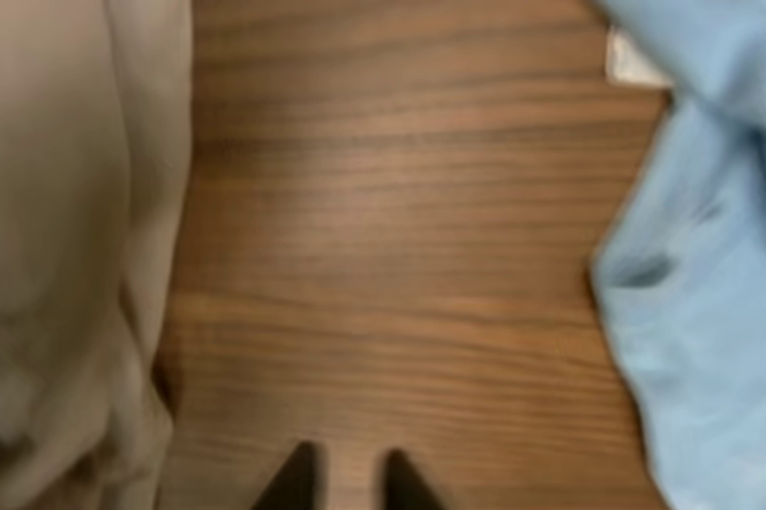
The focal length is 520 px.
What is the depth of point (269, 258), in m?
0.181
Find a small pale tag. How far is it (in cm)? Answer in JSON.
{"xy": [634, 71], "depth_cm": 18.8}
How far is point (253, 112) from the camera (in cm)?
17.1
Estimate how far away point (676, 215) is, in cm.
20.0
